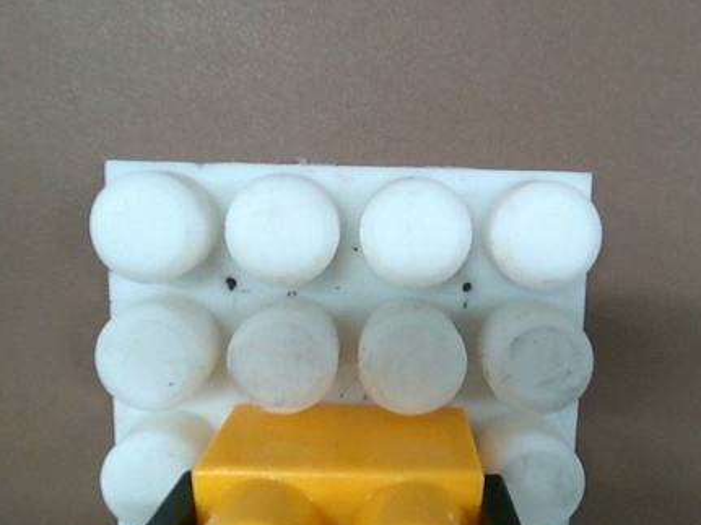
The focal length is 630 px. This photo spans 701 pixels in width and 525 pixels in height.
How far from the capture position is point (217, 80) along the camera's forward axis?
17.0 centimetres

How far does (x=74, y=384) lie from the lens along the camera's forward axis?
182 millimetres

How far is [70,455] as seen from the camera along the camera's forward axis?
0.607ft

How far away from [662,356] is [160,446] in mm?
139

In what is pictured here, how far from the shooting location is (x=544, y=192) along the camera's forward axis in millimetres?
146

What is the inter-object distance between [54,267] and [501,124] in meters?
0.129

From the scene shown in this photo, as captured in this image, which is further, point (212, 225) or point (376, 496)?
point (212, 225)

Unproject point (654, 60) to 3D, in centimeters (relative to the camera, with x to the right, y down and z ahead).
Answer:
(8.3, -5.5, 16.6)

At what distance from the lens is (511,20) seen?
0.166m

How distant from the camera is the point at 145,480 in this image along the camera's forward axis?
0.155m

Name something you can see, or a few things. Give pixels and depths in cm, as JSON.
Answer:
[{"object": "yellow block", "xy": [347, 451], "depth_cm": 14.0}]

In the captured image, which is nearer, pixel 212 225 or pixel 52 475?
pixel 212 225

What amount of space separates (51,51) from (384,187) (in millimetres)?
97

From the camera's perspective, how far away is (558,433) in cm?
16.3

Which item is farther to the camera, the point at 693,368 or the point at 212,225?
the point at 693,368

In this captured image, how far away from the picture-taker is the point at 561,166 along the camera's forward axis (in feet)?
0.560

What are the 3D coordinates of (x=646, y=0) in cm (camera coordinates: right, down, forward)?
(7.9, -7.0, 16.4)

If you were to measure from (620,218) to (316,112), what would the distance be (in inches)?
3.50
